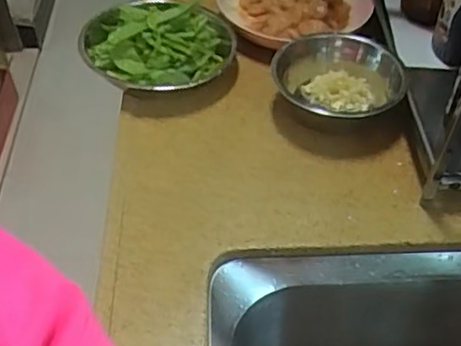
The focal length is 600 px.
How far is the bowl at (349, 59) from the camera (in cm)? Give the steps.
Endpoints: (272, 77), (405, 77)
Physical span: about 15.6 cm
Apparent span = 405 - 272 = 133 px
Depth = focal length * physical span / apparent span = 600 * 15.6 / 133 = 70.4 cm
